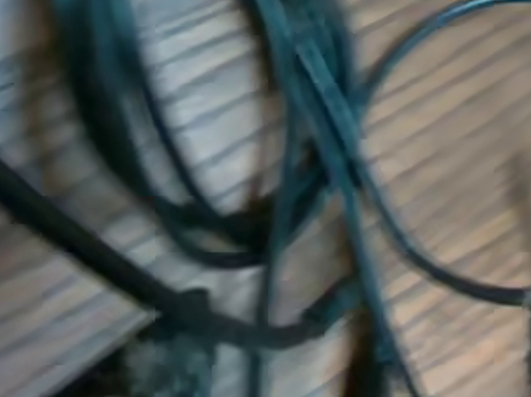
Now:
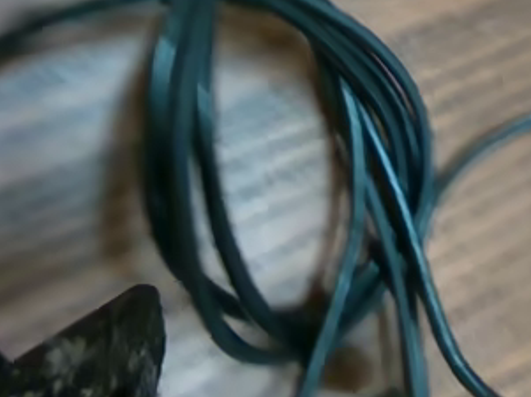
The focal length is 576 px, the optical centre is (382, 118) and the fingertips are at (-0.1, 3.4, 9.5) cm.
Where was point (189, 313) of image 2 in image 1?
[146, 221]
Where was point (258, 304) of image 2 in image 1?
[207, 212]
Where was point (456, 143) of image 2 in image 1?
[385, 40]
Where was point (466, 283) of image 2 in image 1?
[406, 179]
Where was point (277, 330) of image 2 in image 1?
[230, 235]
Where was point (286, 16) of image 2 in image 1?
out of view
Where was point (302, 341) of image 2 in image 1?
[249, 244]
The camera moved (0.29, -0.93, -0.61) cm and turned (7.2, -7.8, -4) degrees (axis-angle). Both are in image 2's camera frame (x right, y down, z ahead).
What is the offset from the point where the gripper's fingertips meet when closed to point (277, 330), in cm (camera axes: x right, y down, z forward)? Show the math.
Match in image 1: (230, 235)
Lens distortion: small
Corrected for the turn = (230, 235) rotated by (-7.2, 7.8, 4) degrees = (298, 300)
Disparity in y = 300 - 330 = -30 px
Pixels from centre = 300 - 118 = 182 px
Depth = (focal length · move down - pixels from centre · move ahead) / disparity = (576 · (-0.93) - 182 · (-0.61)) / (-30) = (-535.68 - (-111.02)) / (-30) = -424.66 / (-30) = 14.2 cm
Right of the camera = (x - centre x) · depth / focal length = (277 - 382) · 14.2 / 576 = -2.6 cm
Down from the camera = (y - centre y) · depth / focal length = (330 - 118) · 14.2 / 576 = 5.2 cm
Offset = (right, down, depth) - fingertips = (-2.6, 5.2, 14.2) - (-0.1, 3.4, 9.5) = (-2.5, 1.8, 4.7) cm
If I closed now, would that point be between the fingertips? no
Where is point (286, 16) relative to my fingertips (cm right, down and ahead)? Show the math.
Match in image 1: out of view, so can't triangulate
Depth by eye ≈ 13.8 cm
Right of the camera = (x - centre x) · depth / focal length = (286 - 382) · 13.8 / 576 = -2.3 cm
Down from the camera = (y - centre y) · depth / focal length = (16 - 118) · 13.8 / 576 = -2.4 cm
Offset = (right, down, depth) - fingertips = (-2.3, -2.4, 13.8) - (-0.1, 3.4, 9.5) = (-2.2, -5.8, 4.3) cm
If I closed now, would that point be between the fingertips? no
